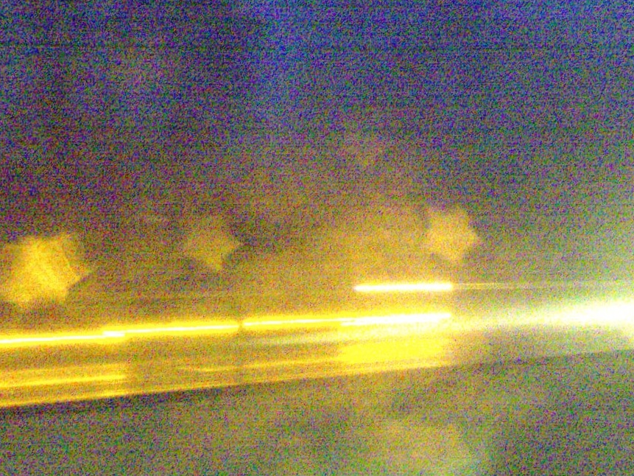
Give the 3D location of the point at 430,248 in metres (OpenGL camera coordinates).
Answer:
(6.42, -0.57, -40.05)

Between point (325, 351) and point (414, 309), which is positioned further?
point (414, 309)

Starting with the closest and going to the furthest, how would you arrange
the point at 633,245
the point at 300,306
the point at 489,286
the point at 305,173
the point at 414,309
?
1. the point at 300,306
2. the point at 414,309
3. the point at 489,286
4. the point at 305,173
5. the point at 633,245

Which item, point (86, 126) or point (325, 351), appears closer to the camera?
point (325, 351)

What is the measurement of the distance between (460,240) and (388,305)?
86.4ft

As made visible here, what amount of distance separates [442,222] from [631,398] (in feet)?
128

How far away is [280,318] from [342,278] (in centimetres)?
168

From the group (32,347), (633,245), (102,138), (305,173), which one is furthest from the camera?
(633,245)

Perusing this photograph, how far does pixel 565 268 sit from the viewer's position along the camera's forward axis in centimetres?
4232

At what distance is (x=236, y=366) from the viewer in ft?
50.2

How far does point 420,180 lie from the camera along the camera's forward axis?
136 feet

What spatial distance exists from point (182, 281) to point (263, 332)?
203 centimetres

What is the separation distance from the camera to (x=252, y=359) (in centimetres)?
1551

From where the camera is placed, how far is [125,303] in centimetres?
1456

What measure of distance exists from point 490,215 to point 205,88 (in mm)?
18495

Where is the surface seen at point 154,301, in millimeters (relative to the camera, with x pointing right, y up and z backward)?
(-3177, -1203, -14835)

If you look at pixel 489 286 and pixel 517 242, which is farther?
pixel 517 242

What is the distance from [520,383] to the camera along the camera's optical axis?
3255 mm

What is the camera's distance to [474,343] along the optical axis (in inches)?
555

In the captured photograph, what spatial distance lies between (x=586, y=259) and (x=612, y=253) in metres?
2.94

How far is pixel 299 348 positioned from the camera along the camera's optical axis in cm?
1602

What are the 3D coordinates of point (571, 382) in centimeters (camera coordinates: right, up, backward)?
(123, -67, -340)

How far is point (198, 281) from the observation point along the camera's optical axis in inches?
600
